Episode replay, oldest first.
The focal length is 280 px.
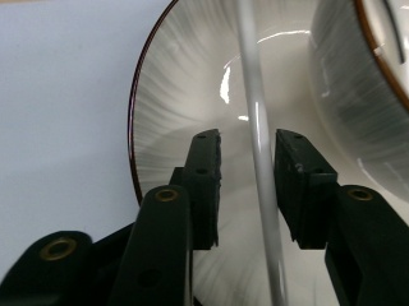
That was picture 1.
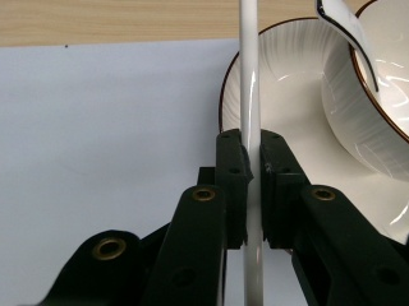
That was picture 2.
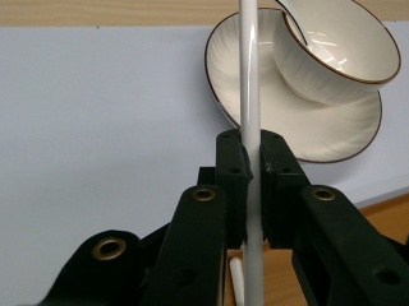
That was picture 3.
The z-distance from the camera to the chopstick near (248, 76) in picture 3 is 4.1 inches.
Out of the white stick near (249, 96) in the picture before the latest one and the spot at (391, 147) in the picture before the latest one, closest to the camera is the white stick near (249, 96) in the picture before the latest one.
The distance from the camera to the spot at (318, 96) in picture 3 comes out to 9.2 inches.
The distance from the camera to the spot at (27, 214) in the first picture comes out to 4.4 inches.
